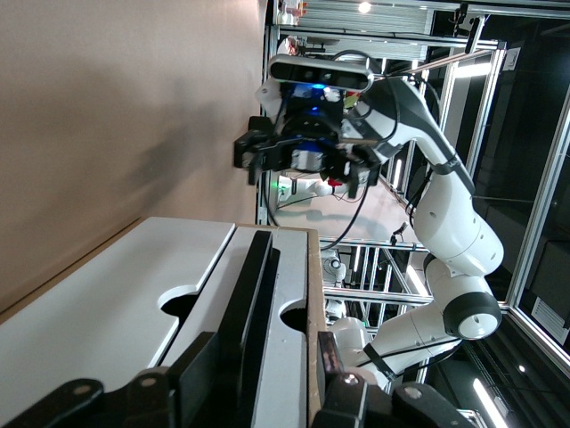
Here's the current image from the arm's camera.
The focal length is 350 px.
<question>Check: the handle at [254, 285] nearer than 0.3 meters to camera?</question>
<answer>Yes</answer>
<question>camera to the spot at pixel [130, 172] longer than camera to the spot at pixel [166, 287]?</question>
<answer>Yes</answer>
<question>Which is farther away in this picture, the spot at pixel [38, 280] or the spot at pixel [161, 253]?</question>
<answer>The spot at pixel [161, 253], it's more distant.</answer>
